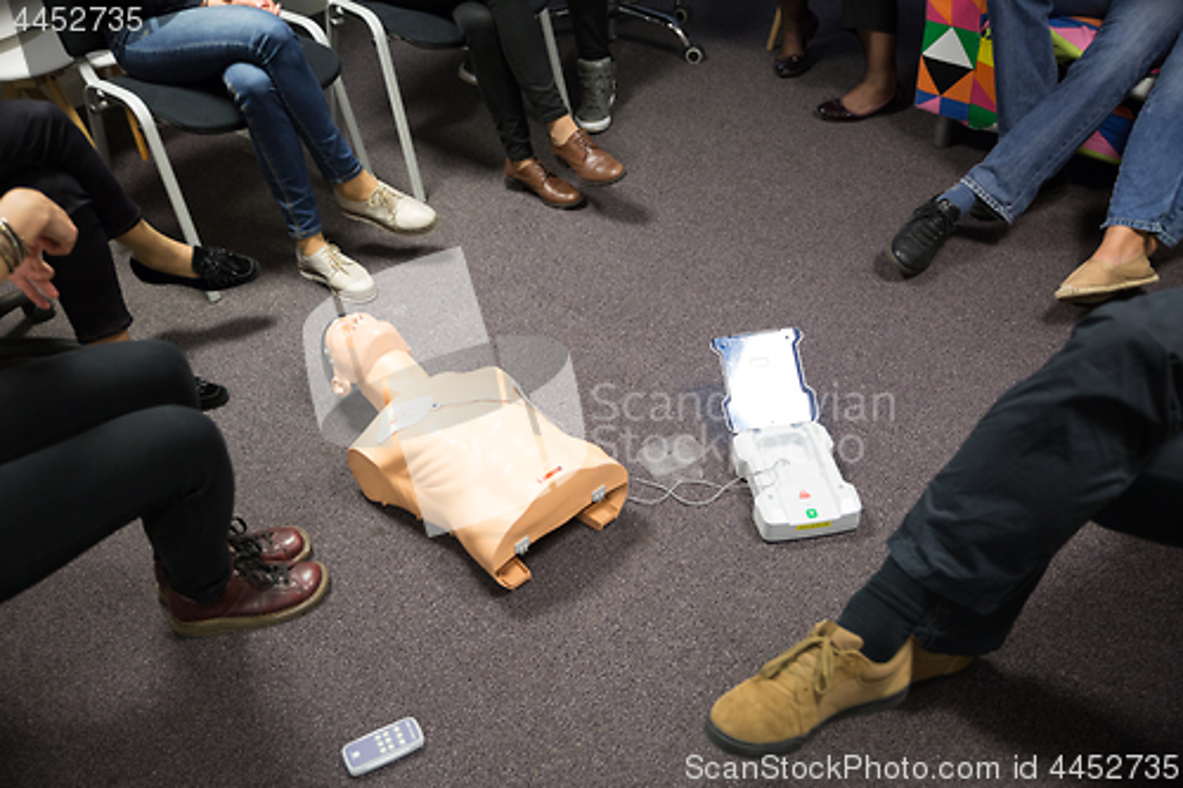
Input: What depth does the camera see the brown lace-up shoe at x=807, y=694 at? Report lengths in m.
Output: 1.77 m
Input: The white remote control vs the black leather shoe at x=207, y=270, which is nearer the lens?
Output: The white remote control
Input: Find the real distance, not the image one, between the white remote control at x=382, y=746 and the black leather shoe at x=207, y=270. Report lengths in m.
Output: 1.13 m
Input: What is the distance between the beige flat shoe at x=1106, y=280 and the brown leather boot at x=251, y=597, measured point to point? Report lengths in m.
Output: 1.66 m
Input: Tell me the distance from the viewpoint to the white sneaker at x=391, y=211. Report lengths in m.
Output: 2.72 m
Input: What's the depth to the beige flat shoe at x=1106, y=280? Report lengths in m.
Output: 2.40 m
